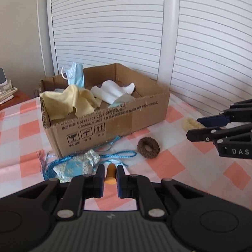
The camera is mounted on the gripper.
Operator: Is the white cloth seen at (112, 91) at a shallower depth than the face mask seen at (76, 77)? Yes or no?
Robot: No
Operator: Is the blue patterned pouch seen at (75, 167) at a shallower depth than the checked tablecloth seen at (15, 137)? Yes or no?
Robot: Yes
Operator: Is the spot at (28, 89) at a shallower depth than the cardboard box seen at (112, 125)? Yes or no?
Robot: No
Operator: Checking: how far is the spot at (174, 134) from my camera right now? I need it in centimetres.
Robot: 33.2 centimetres
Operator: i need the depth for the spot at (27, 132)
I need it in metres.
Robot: 0.314 metres
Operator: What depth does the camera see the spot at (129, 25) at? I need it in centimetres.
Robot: 51.6 centimetres
